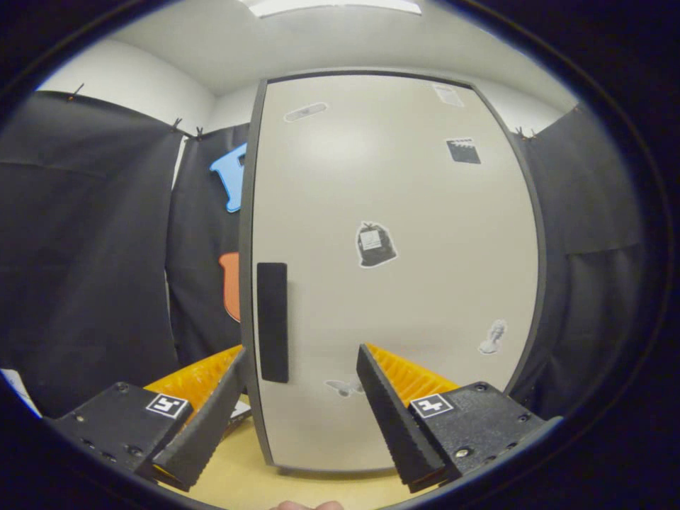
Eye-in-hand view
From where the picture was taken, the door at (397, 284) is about 236 mm away.
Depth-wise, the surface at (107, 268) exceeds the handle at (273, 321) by 303 mm.
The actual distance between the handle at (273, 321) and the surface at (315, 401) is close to 150 mm.
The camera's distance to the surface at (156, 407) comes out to 44 mm.
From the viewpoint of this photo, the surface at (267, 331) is 207 mm away.
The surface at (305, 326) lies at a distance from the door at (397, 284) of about 114 mm.
